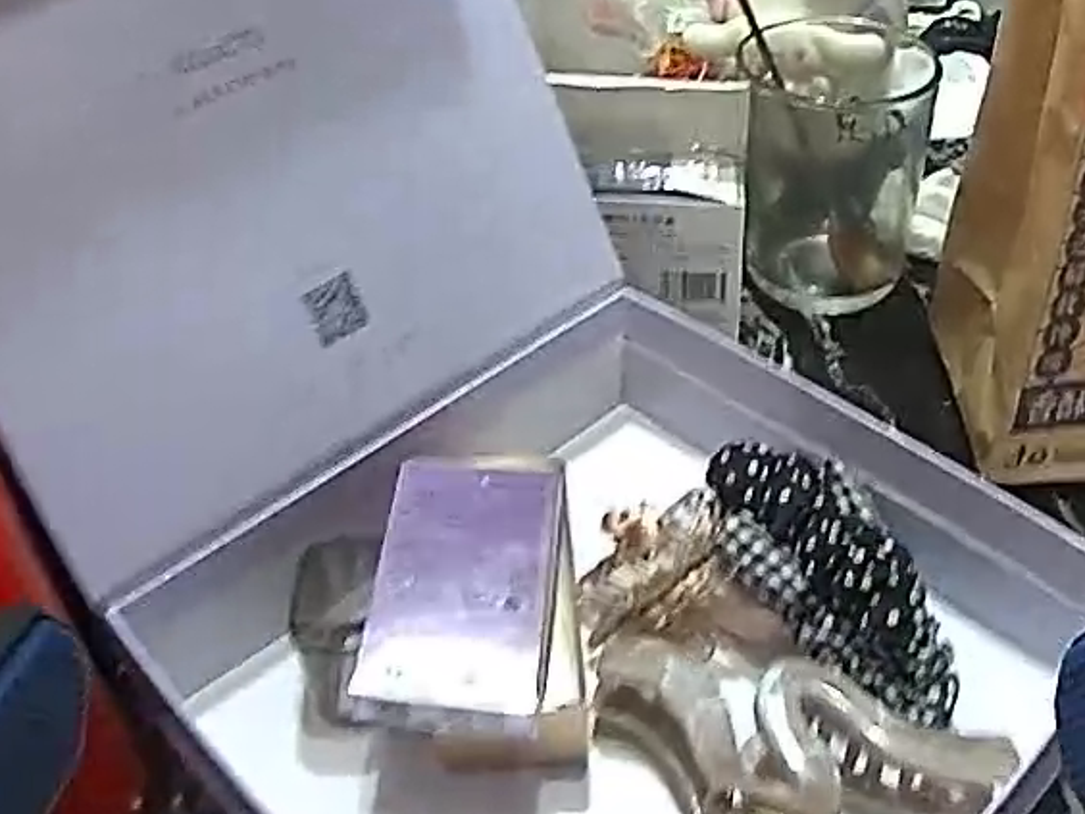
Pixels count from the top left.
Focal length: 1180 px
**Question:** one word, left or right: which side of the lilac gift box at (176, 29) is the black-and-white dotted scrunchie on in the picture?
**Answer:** Right.

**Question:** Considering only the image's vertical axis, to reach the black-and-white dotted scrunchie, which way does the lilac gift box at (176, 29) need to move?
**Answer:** Down.

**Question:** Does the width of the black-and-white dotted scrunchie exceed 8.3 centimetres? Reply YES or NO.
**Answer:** NO.

